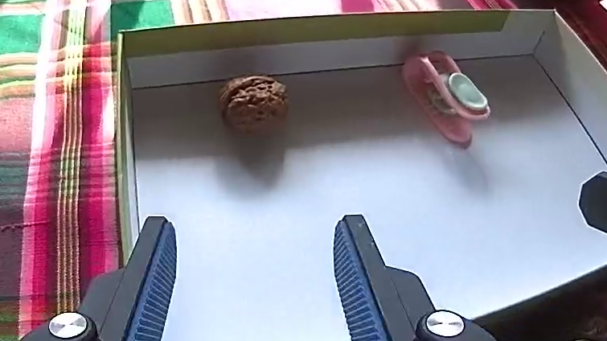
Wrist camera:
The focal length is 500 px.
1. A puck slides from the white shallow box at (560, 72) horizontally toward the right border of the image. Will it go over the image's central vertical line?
No.
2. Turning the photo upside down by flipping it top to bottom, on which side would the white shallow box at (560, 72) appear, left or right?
Right.
